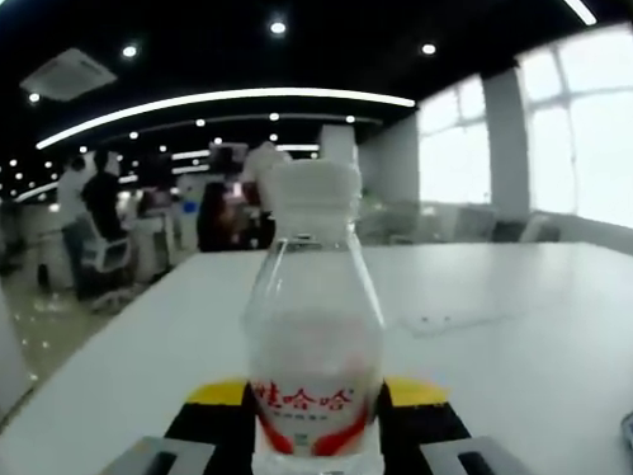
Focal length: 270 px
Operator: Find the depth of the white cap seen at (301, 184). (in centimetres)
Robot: About 8.9 centimetres from the camera.
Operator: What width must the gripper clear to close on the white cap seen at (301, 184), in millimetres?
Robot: I'd put it at 18 millimetres.
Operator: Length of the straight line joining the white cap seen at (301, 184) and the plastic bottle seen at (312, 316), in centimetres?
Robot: Straight line: 4.4 centimetres.
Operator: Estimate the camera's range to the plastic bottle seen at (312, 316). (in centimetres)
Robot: Around 8.6 centimetres.
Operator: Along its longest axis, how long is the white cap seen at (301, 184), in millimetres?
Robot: About 32 millimetres, I think.
